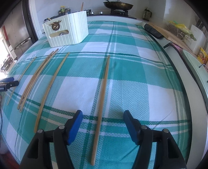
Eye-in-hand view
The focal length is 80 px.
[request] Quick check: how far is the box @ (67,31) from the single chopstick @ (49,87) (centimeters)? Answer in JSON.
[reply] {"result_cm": 20.3}
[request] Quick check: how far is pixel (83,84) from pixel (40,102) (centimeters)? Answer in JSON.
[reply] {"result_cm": 10.6}
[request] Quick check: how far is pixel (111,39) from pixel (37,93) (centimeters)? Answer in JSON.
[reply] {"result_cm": 30.1}
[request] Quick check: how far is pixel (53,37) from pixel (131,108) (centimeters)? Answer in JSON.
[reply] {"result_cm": 34.8}
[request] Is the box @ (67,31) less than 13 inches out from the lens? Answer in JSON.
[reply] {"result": true}
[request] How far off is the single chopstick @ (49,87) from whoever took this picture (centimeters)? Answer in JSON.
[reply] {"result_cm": 14.8}
